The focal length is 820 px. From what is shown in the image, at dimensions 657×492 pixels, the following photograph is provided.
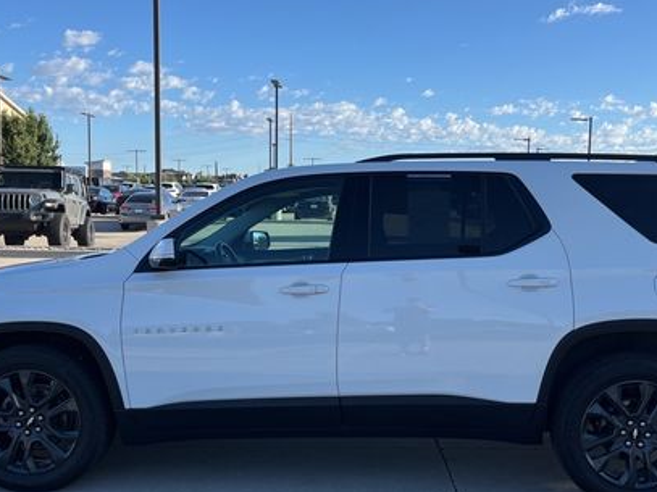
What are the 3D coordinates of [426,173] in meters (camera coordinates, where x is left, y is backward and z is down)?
(-0.54, -4.48, -0.40)

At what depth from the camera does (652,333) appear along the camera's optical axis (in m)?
4.28

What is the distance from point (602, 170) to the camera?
4406 mm

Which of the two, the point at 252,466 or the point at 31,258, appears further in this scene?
the point at 31,258

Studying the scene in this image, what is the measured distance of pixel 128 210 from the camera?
30947mm

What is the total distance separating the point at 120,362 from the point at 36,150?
220ft

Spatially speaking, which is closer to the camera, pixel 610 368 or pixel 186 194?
pixel 610 368

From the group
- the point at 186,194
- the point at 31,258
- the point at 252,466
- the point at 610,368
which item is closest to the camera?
the point at 610,368

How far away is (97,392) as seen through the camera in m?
4.41

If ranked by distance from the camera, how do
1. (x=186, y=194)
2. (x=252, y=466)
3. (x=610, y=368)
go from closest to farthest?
1. (x=610, y=368)
2. (x=252, y=466)
3. (x=186, y=194)

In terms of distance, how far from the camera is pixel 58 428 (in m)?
4.49

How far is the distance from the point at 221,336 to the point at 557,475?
2177 millimetres

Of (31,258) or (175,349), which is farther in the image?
(31,258)

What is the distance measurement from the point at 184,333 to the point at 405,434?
4.25 feet

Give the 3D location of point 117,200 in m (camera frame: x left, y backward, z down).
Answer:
(12.09, -47.55, -2.57)

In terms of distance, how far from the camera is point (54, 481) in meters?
4.46

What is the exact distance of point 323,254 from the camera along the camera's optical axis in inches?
172

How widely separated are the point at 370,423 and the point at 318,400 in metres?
0.30

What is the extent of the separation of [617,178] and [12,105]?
265 ft

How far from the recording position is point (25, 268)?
4521 mm

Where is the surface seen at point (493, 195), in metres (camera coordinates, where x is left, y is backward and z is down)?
(-0.89, -4.39, -0.27)

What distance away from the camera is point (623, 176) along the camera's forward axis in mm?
4384

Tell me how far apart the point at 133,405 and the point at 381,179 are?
180 centimetres
